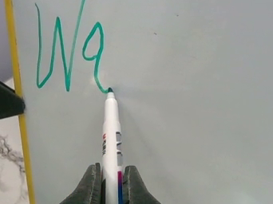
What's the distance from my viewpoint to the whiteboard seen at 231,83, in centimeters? 16 centimeters
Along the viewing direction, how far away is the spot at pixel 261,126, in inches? 6 inches
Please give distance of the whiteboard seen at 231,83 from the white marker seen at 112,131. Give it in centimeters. 6 centimeters
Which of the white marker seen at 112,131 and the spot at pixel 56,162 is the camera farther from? The spot at pixel 56,162
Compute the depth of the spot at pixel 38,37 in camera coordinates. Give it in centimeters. 21 centimeters
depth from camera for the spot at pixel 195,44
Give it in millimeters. 160 millimeters
